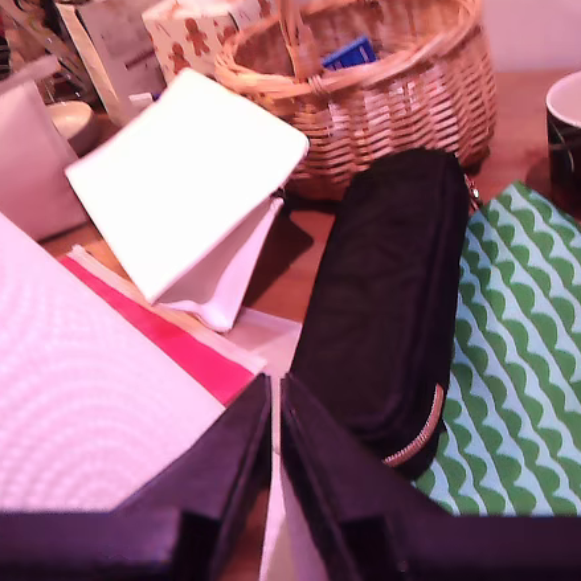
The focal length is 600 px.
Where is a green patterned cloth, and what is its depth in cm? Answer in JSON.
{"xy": [564, 408], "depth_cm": 29.4}
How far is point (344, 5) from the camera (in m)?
0.534
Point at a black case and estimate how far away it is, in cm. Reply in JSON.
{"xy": [376, 346], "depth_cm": 30.1}
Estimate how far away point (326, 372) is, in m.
0.306
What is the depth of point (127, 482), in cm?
15.7
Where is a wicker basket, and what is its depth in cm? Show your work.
Pixel: (429, 90)
Edge pixels: (216, 72), (491, 72)
Size in pixels = 491 − 216 = 275 px
Real size ≈ 20.7 cm
Depth = focal length × real size ÷ size in pixels = 600 × 20.7 ÷ 275 = 45.2 cm
